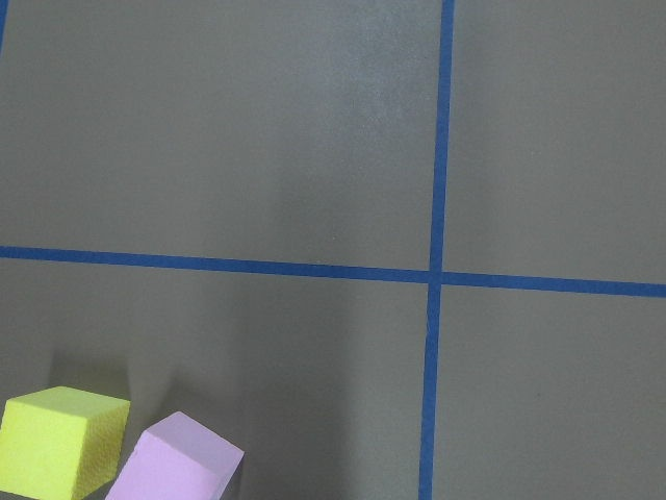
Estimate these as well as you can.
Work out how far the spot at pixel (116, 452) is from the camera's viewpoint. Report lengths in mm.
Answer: It's 374 millimetres away.
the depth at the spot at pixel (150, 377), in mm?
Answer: I'd estimate 386 millimetres.
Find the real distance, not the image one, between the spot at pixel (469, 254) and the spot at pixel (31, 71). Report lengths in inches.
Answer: Estimated: 16.1 inches.
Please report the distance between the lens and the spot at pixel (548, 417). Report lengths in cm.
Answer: Its depth is about 36.0 centimetres.
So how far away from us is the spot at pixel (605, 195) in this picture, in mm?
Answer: It's about 372 millimetres away.
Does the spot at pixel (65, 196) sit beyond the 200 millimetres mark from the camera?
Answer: Yes.
